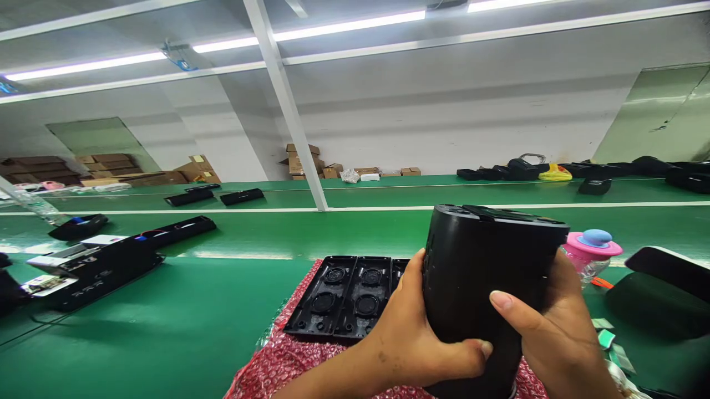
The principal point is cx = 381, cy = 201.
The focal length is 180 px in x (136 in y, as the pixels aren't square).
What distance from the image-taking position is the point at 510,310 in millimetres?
116

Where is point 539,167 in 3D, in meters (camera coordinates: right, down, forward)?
(1.086, -0.312, 1.207)

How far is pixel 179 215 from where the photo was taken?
848 millimetres

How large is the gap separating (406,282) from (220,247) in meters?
0.861

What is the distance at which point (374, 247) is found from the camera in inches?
23.85

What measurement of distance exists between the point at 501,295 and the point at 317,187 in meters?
0.847

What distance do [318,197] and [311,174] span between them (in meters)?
0.154

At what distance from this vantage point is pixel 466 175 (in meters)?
1.377

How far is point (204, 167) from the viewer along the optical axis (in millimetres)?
4026

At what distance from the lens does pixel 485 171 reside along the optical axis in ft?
4.427

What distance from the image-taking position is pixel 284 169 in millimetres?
3538

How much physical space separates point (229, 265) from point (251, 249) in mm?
97

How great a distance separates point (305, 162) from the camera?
30.23 inches

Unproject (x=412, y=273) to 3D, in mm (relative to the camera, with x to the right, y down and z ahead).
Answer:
(32, 99, 182)

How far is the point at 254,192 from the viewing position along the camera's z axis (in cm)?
128.0

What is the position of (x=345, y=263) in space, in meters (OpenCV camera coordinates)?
(-0.104, 0.236, 0.502)
